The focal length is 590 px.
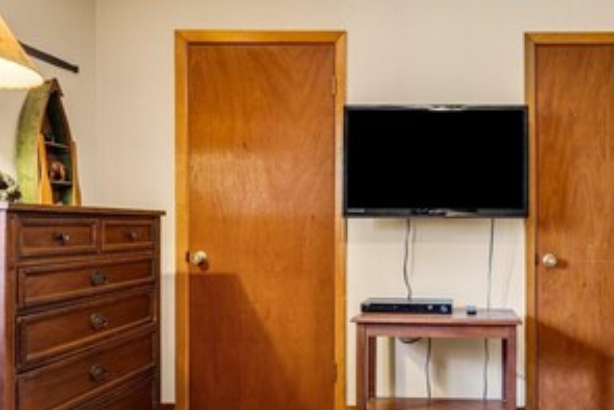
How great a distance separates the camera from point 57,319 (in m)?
2.17

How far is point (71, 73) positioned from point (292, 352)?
175 cm

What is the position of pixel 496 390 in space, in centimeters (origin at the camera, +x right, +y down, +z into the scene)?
(97, 96, 287)

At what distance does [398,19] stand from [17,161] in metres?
1.86

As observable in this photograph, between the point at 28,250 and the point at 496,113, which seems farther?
the point at 496,113

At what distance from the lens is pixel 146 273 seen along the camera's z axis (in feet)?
8.98

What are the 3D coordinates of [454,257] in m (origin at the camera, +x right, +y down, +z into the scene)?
(0.77, 0.27, 2.98)

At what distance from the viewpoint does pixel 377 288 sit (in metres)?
3.07

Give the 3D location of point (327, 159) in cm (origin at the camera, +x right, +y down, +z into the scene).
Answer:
(13, -23, 315)

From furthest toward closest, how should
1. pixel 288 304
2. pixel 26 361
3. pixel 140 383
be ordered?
pixel 288 304
pixel 140 383
pixel 26 361

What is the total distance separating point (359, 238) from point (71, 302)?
4.48 ft

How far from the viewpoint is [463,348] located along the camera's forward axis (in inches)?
115

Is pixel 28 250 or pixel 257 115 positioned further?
pixel 257 115

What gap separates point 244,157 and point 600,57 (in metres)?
1.92

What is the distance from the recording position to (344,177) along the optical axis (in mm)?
2933

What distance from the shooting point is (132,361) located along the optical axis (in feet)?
8.56

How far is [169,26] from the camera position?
3396 millimetres

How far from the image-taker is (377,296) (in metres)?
3.06

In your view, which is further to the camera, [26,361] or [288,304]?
[288,304]

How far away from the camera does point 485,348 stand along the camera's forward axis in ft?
9.50

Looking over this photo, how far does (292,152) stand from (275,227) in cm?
40

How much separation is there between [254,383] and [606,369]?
72.4 inches

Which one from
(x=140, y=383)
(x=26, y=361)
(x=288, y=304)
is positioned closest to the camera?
(x=26, y=361)
